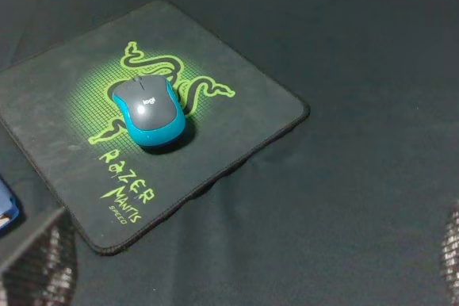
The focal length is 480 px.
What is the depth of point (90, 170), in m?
0.45
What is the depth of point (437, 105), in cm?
49.2
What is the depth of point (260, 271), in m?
0.38
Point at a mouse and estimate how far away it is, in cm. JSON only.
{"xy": [147, 101], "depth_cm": 45.2}
